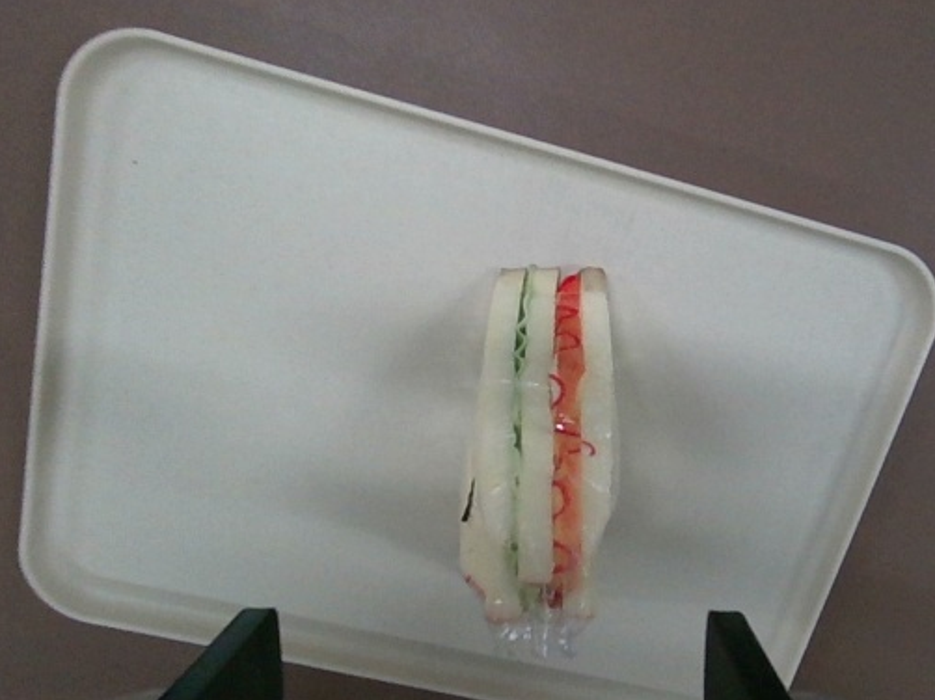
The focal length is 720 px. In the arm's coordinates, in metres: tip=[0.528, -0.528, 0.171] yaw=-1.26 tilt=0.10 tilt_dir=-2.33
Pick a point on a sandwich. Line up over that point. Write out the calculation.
Sandwich: pixel (542, 473)
Going straight down, the gripper lands at: (504, 469)
Gap right in the picture: about 0.014 m
Gap up in the picture: about 0.000 m
Picture right, in the arm's axes = (cos(yaw), sin(yaw)) = (cos(-1.26), sin(-1.26)) = (0.306, -0.952)
Picture up, in the arm's axes = (-sin(yaw), cos(yaw)) = (0.952, 0.306)
Move = gap right * picture right + gap up * picture up = 0.014 * (0.306, -0.952) + 0.000 * (0.952, 0.306) = (0.004, -0.013) m
Target = tip + move = (0.528, -0.528) + (0.004, -0.013) = (0.532, -0.541) m
Length of the move = sqrt(0.004^2 + (-0.013)^2) = 0.014 m
Already lined up (within 0.02 m)? 0.014 < 0.02, so yes
